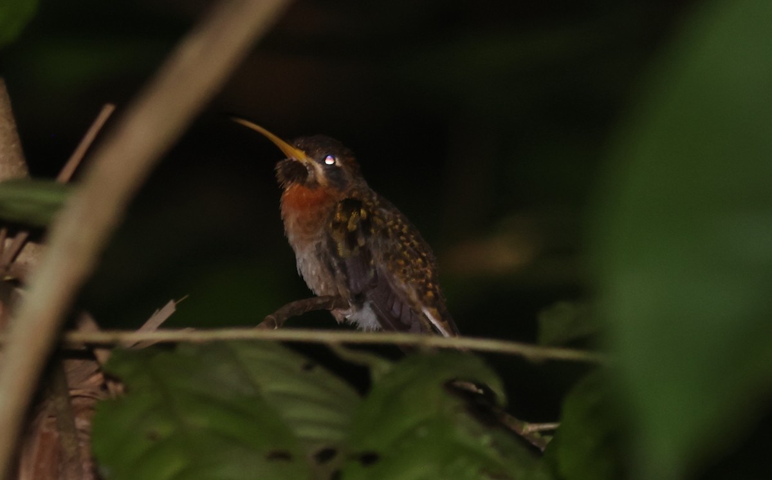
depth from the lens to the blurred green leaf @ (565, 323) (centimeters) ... 42.5
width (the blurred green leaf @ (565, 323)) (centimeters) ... 1.5
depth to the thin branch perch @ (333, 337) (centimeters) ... 38.4
